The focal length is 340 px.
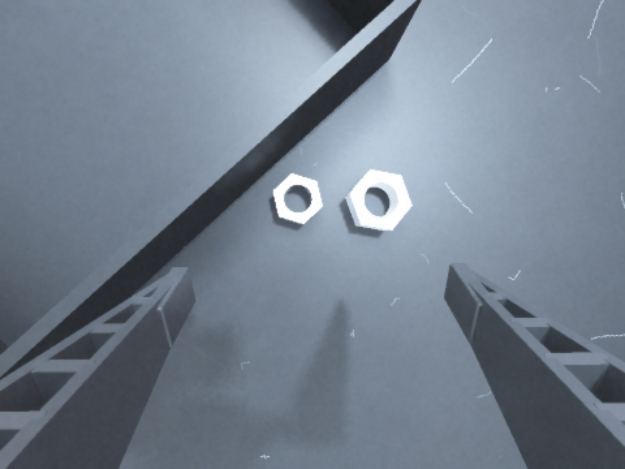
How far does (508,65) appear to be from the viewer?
0.721 feet

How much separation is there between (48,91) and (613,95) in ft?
1.164

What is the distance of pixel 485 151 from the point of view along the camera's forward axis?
21.8cm

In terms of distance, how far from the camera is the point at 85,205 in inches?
7.85

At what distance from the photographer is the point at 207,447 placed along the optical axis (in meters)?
0.204

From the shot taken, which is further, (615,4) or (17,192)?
(615,4)

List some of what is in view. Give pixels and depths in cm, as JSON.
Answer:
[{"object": "nut", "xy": [297, 184], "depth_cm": 19.6}]

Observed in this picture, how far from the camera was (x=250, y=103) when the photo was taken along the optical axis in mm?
206

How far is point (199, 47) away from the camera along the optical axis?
205 millimetres

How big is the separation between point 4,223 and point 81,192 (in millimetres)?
45

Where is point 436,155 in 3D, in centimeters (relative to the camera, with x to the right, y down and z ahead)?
(8.0, -5.0, 21.6)

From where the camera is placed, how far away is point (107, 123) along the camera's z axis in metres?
0.201

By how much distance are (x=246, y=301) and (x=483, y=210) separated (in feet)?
0.526

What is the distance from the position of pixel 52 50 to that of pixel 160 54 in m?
0.060

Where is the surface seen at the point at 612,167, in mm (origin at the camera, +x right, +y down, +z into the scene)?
(201, -45, 223)

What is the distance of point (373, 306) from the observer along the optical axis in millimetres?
211
